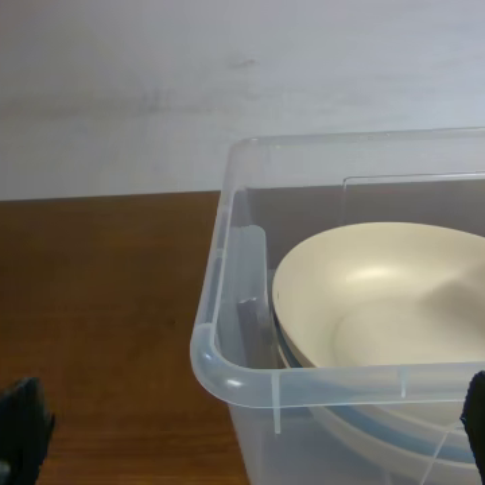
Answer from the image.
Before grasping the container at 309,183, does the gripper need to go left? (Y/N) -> N
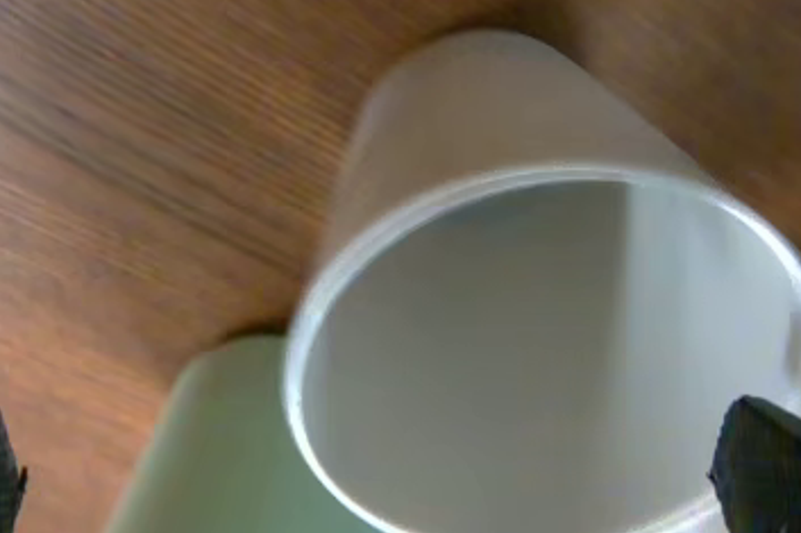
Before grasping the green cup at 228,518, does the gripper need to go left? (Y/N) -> Y
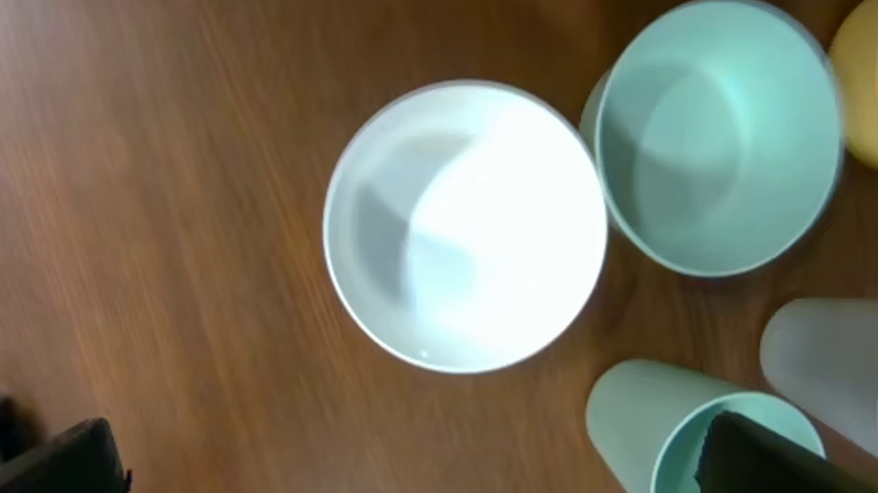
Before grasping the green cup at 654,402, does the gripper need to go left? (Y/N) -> N
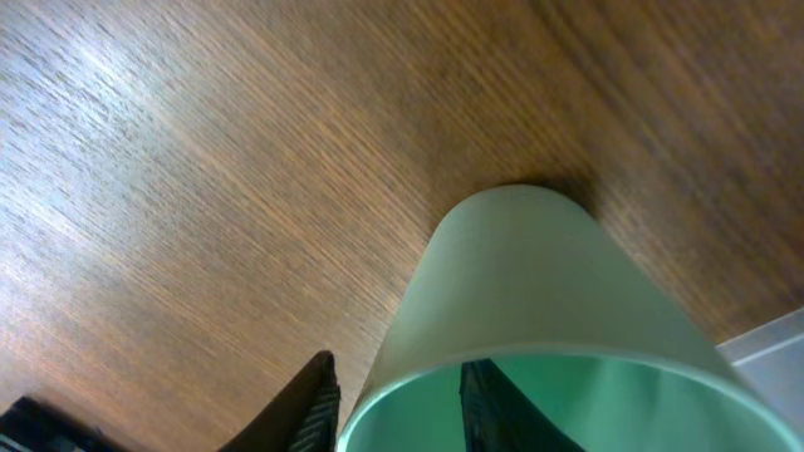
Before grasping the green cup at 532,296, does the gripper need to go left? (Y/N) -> N
